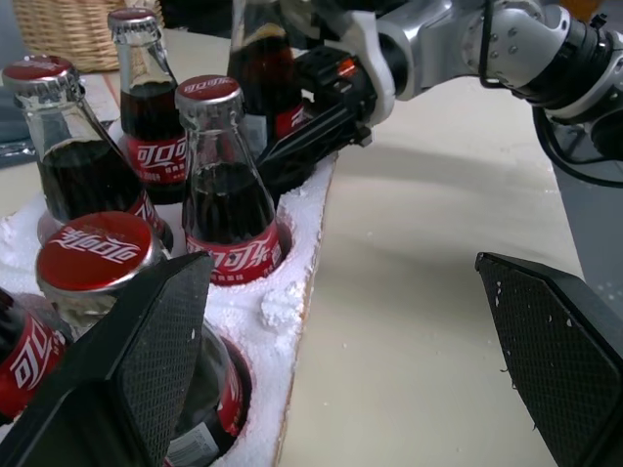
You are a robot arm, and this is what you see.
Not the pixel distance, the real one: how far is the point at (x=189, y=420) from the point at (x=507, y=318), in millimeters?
About 107 mm.
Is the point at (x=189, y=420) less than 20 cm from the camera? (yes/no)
Yes.
